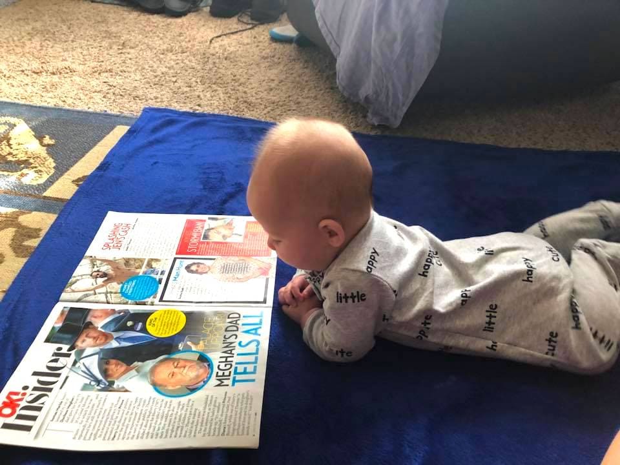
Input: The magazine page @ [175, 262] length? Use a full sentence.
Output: Tip to tip, the magazine page @ [175, 262] measures about 0.260 m.
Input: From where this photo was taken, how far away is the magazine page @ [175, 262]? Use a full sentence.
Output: In camera coordinates, the magazine page @ [175, 262] has a depth of 1.049 m.
